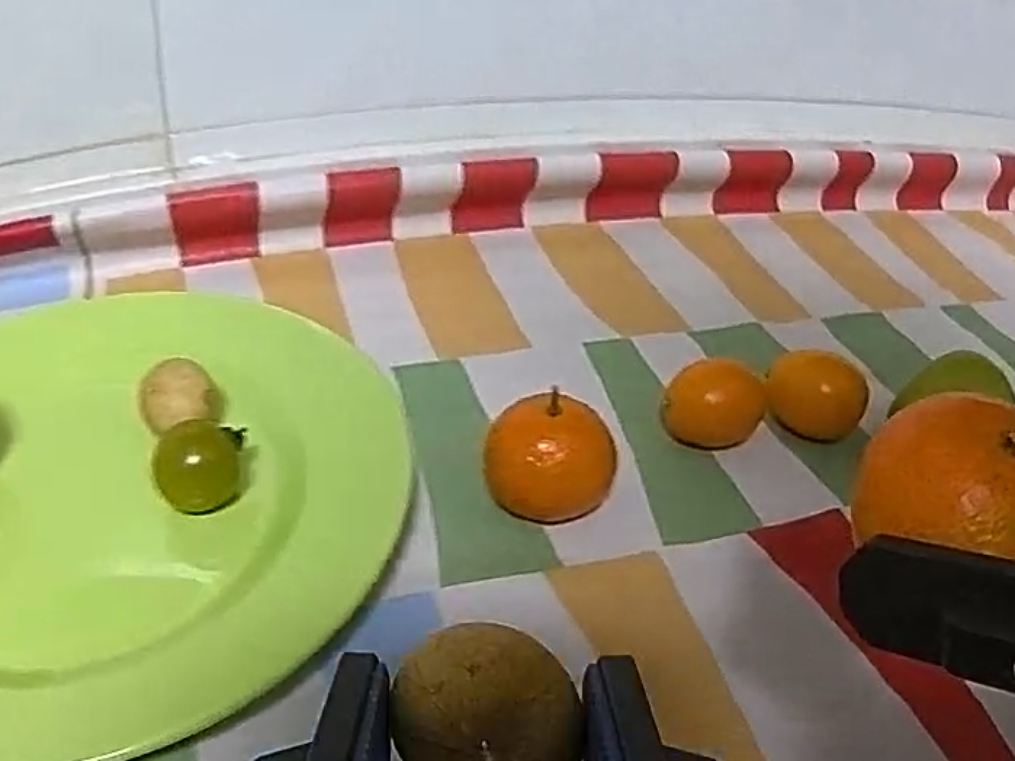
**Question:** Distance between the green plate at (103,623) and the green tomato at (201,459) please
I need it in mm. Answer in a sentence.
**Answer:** The vector from the green plate at (103,623) to the green tomato at (201,459) has a length of 57 mm.

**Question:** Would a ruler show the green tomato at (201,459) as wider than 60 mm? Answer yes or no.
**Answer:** no

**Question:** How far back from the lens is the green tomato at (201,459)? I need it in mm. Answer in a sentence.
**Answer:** From the viewpoint of this photo, the green tomato at (201,459) is 258 mm away.

